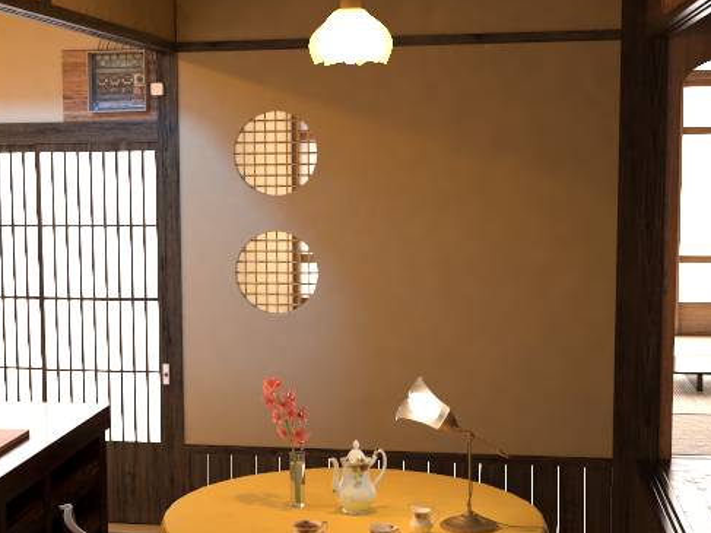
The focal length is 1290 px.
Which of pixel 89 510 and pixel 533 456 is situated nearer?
pixel 89 510

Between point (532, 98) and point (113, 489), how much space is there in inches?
115

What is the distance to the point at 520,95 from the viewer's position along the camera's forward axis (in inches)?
248

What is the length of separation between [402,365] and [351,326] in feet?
1.05

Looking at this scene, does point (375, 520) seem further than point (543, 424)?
No

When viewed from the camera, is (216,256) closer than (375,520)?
No

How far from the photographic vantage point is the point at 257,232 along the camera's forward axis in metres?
6.50

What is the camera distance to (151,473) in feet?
22.0

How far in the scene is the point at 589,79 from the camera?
20.5 feet

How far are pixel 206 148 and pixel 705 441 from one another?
2.95 metres

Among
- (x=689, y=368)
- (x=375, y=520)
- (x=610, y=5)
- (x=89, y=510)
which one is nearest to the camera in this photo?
(x=375, y=520)

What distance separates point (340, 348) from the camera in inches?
256

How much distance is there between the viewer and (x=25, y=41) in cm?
654

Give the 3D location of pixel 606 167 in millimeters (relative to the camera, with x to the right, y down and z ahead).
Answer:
(1183, -469, 6286)

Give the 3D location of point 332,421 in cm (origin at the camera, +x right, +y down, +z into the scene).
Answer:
(-12, 78, 655)

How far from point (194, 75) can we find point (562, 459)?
263 centimetres

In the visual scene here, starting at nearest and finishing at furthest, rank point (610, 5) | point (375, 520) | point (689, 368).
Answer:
point (375, 520) < point (610, 5) < point (689, 368)

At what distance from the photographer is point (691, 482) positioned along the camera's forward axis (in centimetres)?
596

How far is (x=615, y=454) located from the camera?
6.40 meters

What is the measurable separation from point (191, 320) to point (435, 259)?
128 centimetres

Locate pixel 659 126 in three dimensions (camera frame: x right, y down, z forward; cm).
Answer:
(141, -65, 624)

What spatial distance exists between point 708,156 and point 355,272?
29.4ft

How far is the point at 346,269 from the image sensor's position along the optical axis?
6.47m
